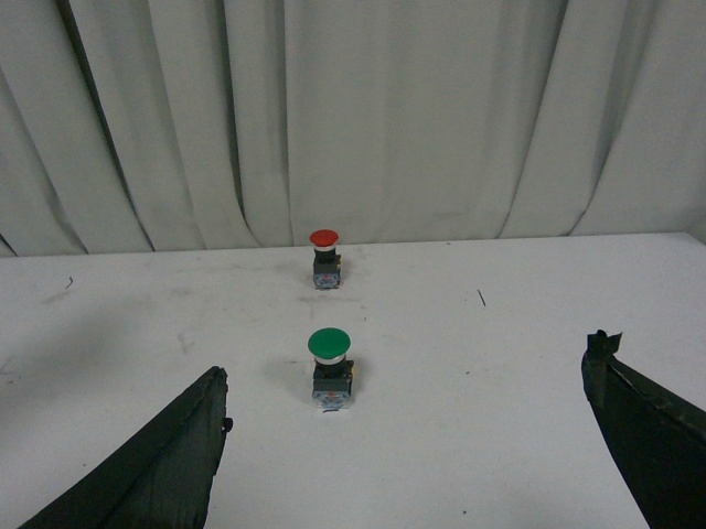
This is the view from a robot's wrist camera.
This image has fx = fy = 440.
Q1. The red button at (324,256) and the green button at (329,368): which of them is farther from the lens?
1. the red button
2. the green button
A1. 1

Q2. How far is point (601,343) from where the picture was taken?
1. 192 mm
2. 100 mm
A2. 2

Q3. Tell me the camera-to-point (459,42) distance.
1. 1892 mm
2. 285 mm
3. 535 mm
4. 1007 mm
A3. 3

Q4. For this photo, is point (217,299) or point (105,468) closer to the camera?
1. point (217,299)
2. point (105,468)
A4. 2

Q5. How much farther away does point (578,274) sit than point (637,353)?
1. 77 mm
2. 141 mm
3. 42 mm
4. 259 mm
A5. 2

